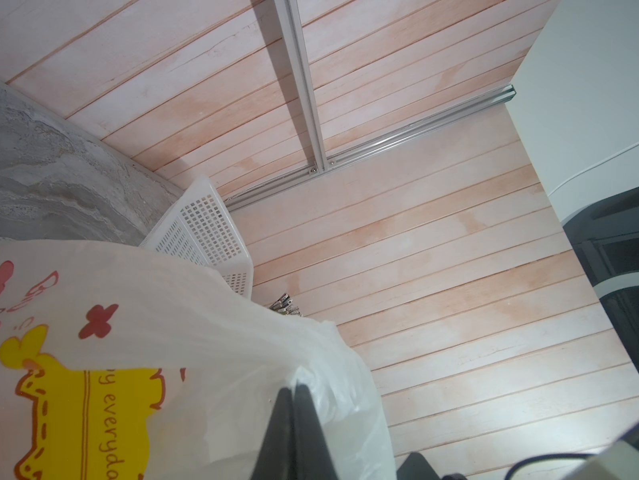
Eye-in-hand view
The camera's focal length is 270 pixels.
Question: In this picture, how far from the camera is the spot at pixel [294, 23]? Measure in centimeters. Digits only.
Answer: 38.2

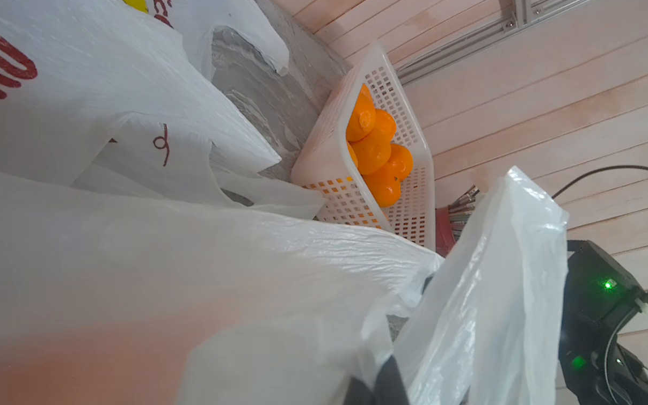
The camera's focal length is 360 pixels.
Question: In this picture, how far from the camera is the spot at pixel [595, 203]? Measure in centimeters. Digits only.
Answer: 65.8

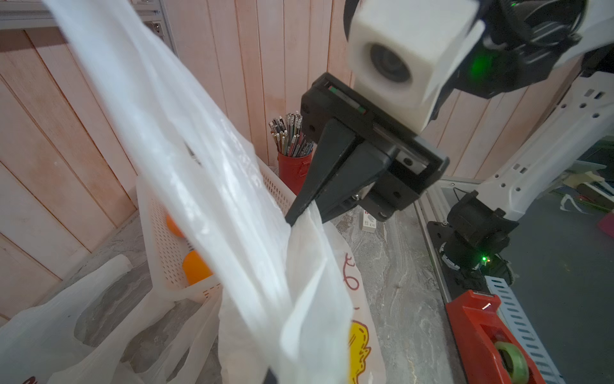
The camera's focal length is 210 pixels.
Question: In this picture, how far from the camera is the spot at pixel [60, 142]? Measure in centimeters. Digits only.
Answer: 40.3

